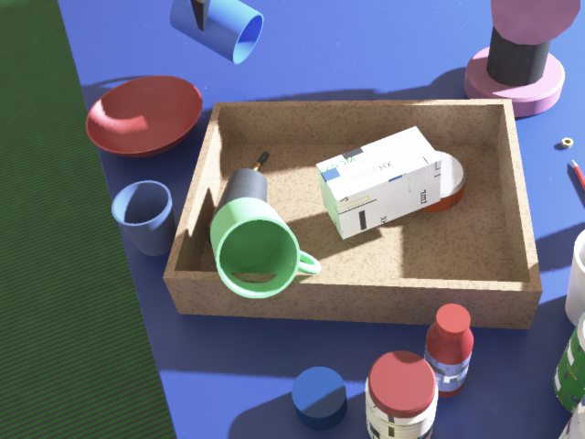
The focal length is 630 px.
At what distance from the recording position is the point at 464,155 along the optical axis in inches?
33.92

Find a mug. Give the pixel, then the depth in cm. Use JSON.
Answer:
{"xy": [256, 248], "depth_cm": 73.8}

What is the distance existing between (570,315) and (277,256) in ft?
1.08

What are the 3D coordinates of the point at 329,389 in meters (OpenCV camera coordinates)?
(0.037, 0.171, 0.630)

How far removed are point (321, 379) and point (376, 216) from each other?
0.21 meters

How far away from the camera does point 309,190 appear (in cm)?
85.0

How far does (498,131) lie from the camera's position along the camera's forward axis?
847 millimetres

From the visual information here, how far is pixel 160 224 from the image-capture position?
76.1 cm

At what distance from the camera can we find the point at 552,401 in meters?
0.63

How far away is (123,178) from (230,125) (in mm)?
174

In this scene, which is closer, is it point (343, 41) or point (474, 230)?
point (474, 230)

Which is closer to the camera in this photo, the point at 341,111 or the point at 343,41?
the point at 341,111

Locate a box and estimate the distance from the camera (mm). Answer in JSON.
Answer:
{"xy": [380, 182], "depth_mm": 702}

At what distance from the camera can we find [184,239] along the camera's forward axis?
727 mm

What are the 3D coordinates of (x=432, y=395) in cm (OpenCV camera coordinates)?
(12.2, 15.3, 54.4)

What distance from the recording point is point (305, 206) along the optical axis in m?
0.83

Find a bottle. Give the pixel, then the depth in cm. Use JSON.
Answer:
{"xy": [450, 348], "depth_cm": 57.6}

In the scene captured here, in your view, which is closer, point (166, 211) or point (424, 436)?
point (424, 436)

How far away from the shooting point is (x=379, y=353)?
686 mm

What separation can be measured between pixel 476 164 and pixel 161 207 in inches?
16.78
